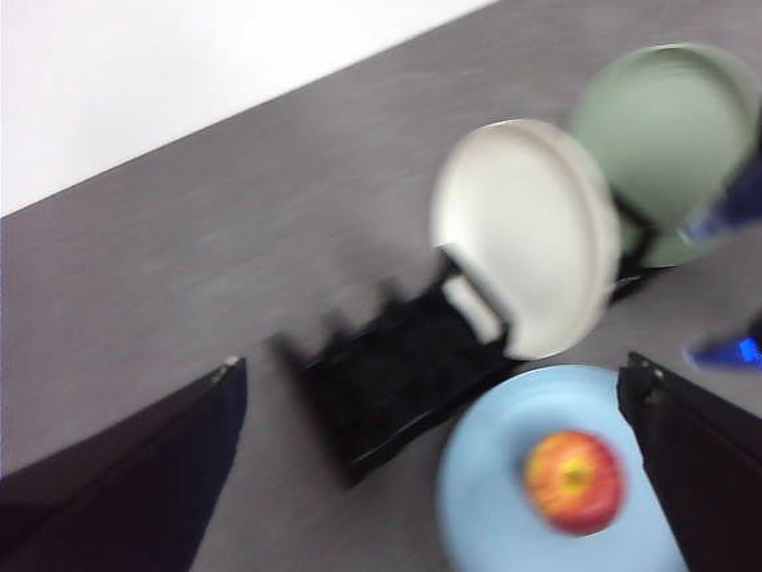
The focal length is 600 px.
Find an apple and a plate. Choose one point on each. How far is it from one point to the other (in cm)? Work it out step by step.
Apple: pixel (575, 482), depth ~ 43.0 cm
Plate: pixel (486, 500), depth ~ 48.6 cm
Gap in the image plane ~ 6.9 cm
Depth gap = 48.6 - 43.0 = 5.6 cm
Straight-line distance = sqrt(gap in the image plane**2 + depth gap**2) = sqrt(6.9**2 + 5.6**2) = 8.9 cm
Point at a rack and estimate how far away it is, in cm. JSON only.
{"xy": [399, 379], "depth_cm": 54.0}
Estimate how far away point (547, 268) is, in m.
0.515
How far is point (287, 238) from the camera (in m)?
0.687
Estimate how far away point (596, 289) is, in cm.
45.0
